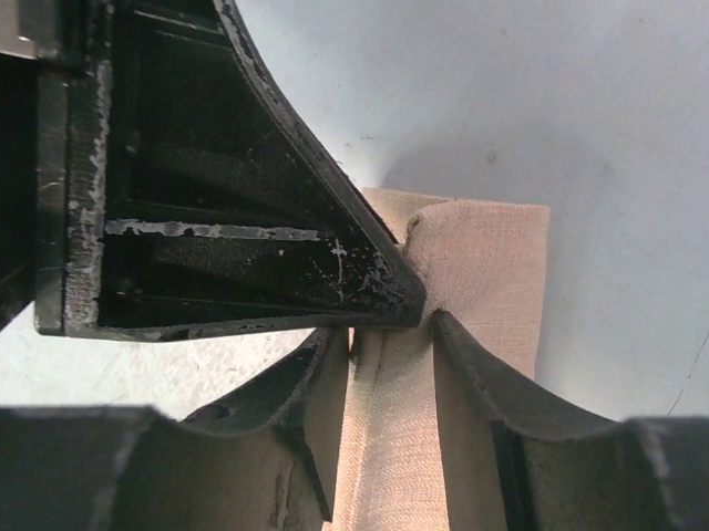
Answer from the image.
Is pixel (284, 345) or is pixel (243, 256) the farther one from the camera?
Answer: pixel (284, 345)
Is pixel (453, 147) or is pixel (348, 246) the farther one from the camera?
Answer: pixel (453, 147)
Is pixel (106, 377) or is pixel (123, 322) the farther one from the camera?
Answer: pixel (106, 377)
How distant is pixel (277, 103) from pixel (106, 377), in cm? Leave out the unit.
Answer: 20.7
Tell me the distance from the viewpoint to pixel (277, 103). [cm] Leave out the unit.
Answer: 10.1
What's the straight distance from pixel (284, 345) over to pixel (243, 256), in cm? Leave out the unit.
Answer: 12.2
